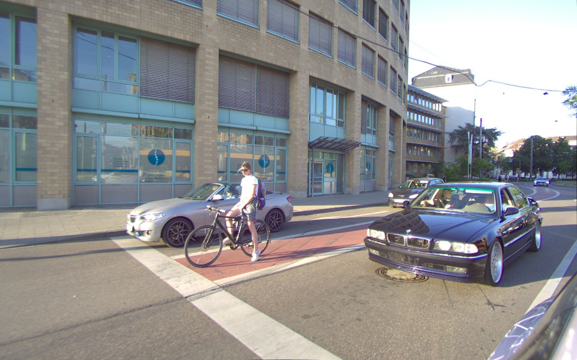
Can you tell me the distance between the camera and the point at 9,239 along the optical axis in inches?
271

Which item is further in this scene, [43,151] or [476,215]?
[43,151]

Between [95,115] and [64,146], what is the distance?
1710 mm

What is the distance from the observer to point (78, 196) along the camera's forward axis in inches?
456

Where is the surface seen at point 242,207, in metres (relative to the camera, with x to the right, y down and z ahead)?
(-0.78, 0.54, 5.45)

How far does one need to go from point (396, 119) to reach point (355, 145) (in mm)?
11683

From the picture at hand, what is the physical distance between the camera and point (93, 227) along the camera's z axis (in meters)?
7.95

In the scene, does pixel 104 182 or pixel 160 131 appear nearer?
pixel 104 182

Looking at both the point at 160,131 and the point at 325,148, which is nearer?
the point at 160,131

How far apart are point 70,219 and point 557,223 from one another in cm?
1502

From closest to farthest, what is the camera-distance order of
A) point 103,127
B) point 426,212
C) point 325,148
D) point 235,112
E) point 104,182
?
1. point 426,212
2. point 104,182
3. point 103,127
4. point 235,112
5. point 325,148

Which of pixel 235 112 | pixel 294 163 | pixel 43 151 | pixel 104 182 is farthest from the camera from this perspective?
pixel 294 163

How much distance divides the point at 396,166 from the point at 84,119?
25742 millimetres

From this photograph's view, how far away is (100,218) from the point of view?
9182mm

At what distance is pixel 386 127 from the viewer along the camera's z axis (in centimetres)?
2434

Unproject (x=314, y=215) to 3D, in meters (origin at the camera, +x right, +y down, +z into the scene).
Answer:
(1.15, 1.45, 11.46)

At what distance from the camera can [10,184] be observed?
10.6 metres

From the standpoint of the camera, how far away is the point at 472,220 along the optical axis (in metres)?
4.36

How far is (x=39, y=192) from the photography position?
10.4 m

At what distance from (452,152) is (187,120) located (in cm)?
6571

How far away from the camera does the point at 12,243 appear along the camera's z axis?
21.5 feet

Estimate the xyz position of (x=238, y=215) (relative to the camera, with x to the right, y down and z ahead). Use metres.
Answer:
(-0.83, 0.69, 5.41)

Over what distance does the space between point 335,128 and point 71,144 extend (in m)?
14.4
